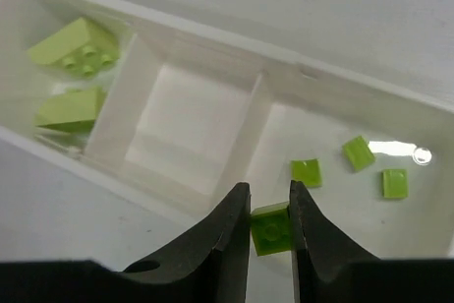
Question: What distance is the square lime brick located at (356, 150) from the camera at? No need to be exact. Reply in plain English.
Answer: Measured from the camera, the square lime brick located at (356, 150) is 0.22 m away.

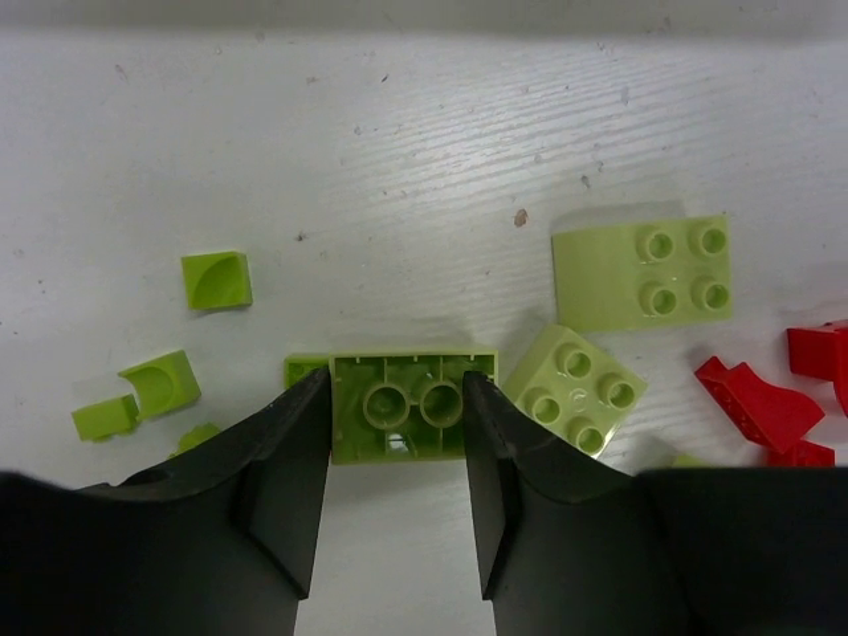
Question: What distance is the lime green lego brick located at (216, 278) from the camera at? No need to be exact. Reply in plain English.
Answer: Measured from the camera, the lime green lego brick located at (216, 278) is 0.15 m away.

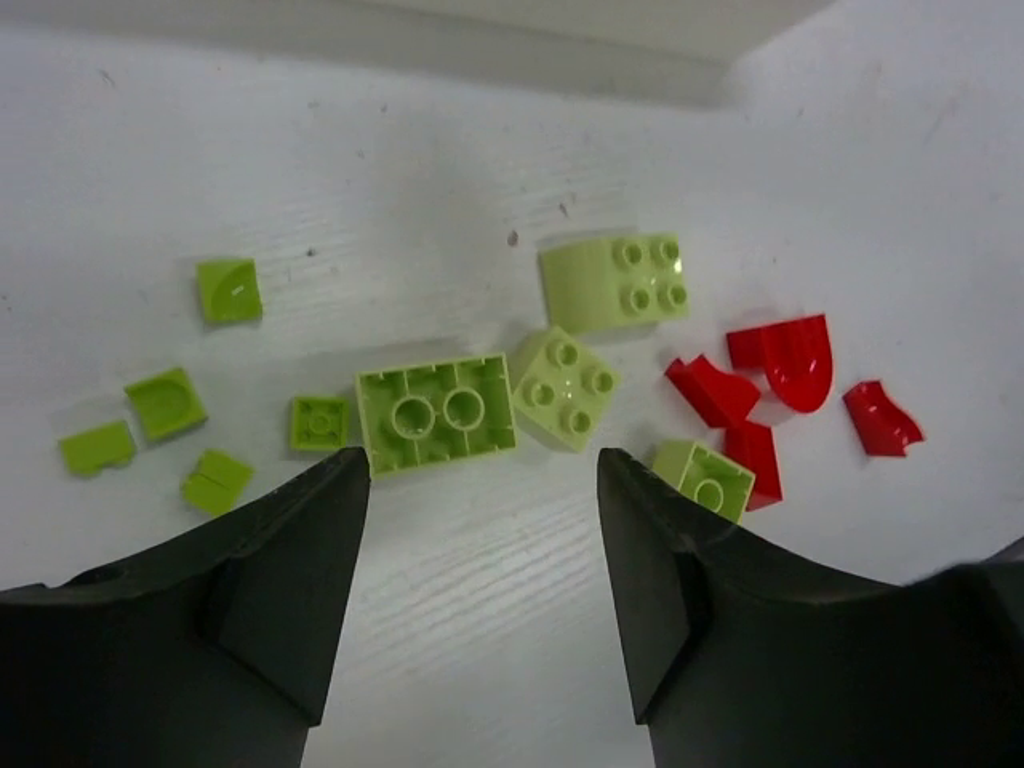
Question: What distance is the lime green lego brick located at (564, 384) from the camera at? No need to be exact. Reply in plain English.
Answer: Measured from the camera, the lime green lego brick located at (564, 384) is 0.21 m away.

